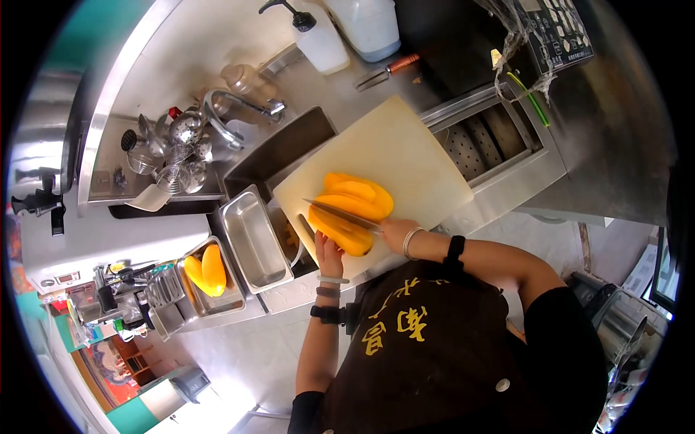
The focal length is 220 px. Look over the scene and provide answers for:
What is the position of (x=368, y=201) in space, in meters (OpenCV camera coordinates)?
(0.047, -0.032, 0.456)

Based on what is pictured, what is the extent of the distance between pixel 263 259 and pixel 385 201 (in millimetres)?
393

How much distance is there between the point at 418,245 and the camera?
1.237 feet

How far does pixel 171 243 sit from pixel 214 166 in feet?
2.120

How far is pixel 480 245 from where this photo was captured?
30.3 cm

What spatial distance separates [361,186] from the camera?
18.02 inches

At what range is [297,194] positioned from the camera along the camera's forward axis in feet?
1.772

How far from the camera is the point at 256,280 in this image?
1.882 ft

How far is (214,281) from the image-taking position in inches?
24.32

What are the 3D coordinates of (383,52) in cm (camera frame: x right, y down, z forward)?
(9.5, -41.4, 43.8)

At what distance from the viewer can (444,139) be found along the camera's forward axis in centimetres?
64.7

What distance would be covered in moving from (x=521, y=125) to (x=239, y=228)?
0.863 m

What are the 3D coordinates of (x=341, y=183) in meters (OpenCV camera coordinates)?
(-0.009, -0.073, 0.478)

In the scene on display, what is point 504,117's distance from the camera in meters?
0.481

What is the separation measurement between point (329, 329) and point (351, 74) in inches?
24.41

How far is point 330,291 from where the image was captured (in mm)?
434

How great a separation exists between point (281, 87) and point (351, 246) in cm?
51.9

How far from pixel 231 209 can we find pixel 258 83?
41.4 centimetres
